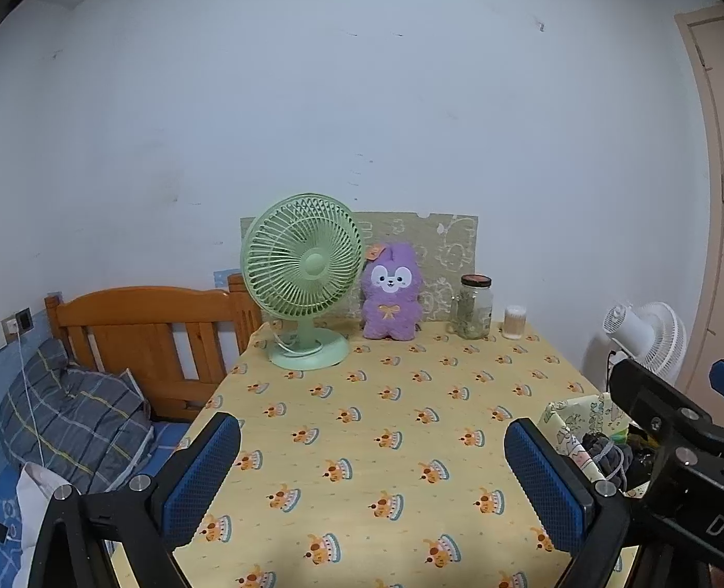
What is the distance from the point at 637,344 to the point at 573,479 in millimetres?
891

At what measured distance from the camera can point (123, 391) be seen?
0.748m

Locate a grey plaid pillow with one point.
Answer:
[71,424]

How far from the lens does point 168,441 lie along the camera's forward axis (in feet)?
2.516

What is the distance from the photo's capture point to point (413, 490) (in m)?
0.311

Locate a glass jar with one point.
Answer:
[474,307]

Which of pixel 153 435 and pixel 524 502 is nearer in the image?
pixel 524 502

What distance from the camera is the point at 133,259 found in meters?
0.779

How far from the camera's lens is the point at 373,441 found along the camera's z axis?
0.396 meters

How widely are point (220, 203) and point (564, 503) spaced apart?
853 millimetres

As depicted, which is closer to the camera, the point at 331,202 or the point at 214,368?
the point at 331,202

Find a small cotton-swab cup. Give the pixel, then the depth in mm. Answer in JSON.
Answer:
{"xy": [514, 321], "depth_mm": 693}

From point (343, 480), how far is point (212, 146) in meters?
0.802

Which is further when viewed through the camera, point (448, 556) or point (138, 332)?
point (138, 332)

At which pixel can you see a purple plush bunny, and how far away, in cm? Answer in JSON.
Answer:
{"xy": [392, 292], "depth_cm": 69.9}

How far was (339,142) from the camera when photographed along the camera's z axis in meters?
0.707

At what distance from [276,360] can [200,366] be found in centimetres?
38.8

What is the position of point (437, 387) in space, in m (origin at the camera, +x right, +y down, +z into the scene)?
(0.130, 0.160, 0.520)

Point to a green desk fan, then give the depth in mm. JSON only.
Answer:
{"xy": [300, 278], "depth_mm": 501}

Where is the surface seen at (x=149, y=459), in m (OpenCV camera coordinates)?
(-0.616, 0.452, 0.675)

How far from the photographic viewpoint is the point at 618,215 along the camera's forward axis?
0.716 metres

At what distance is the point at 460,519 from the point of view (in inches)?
10.33

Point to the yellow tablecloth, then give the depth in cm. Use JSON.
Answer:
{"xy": [367, 429], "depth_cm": 42.3}
